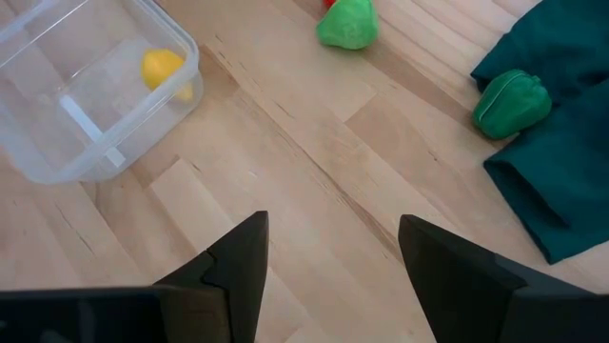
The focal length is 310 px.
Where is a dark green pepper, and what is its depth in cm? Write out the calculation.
Position in the image: (515, 105)
Edge pixels: (493, 79), (523, 128)
Size in the image = √((523 − 493)² + (128 − 79)²) = 57 px
Actual size ≈ 4.8 cm
Depth = focal length × actual size ÷ size in the image = 310 × 4.8 ÷ 57 = 26.1 cm
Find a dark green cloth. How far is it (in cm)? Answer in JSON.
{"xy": [548, 171], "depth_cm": 24.0}
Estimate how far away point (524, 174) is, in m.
0.239
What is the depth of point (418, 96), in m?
0.301
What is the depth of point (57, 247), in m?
0.292
